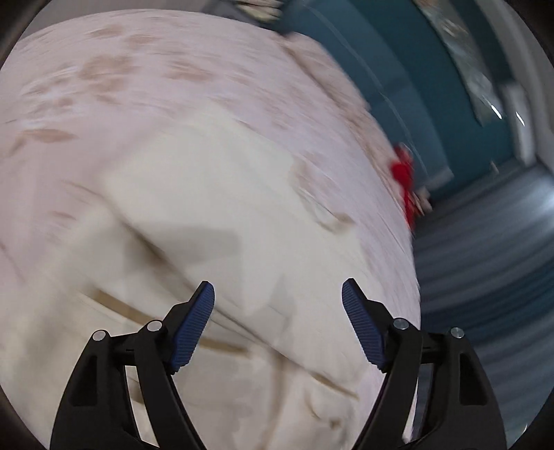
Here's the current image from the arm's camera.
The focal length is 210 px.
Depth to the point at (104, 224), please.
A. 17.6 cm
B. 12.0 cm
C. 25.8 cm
B
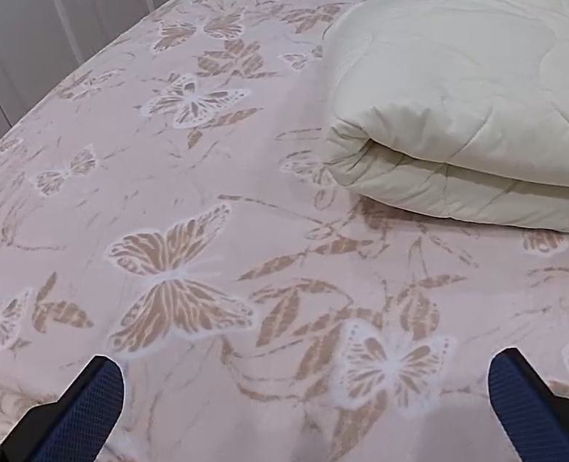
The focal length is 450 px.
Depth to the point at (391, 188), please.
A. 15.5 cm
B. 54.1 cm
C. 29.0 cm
C
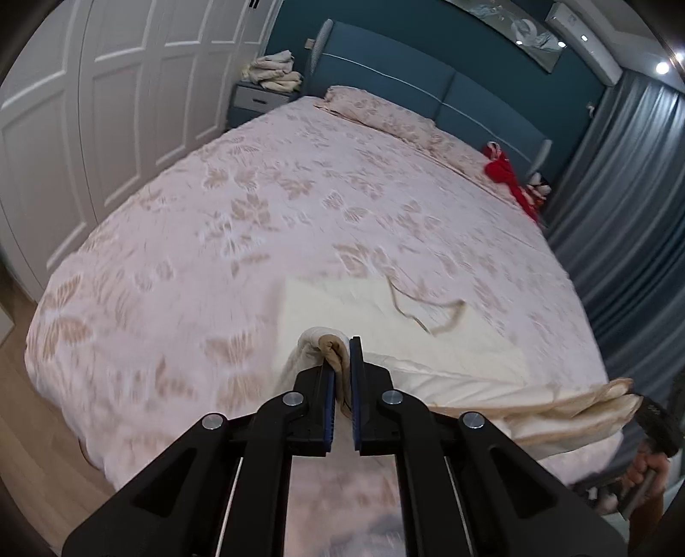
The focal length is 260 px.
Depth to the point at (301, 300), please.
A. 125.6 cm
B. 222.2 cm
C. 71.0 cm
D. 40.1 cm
D
